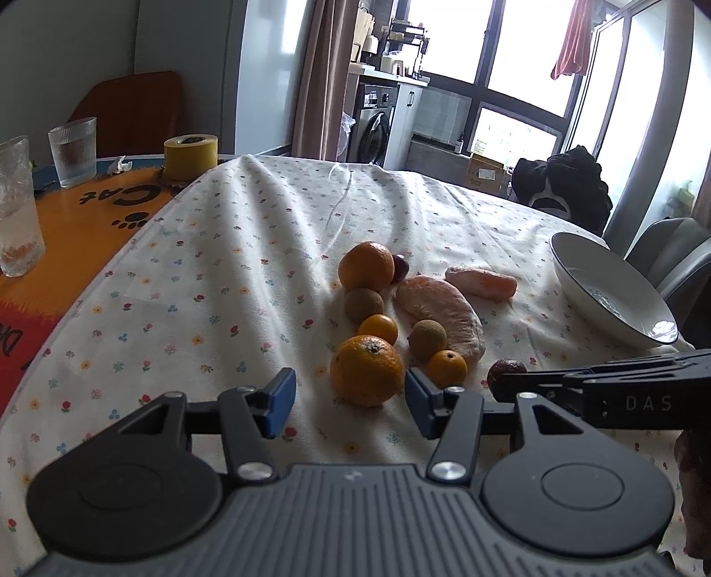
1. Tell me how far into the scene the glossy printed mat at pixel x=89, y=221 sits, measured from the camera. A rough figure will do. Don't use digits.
Twenty-nine centimetres
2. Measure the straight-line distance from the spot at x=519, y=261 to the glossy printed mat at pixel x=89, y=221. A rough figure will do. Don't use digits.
Fifty-one centimetres
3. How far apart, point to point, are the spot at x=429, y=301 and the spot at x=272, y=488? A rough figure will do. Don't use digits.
Twenty-one centimetres
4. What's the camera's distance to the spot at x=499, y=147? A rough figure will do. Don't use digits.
Two hundred forty-seven centimetres
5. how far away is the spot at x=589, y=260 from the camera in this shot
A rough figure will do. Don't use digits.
Thirty-seven centimetres
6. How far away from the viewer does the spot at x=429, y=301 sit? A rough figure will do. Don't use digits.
Twenty-five centimetres
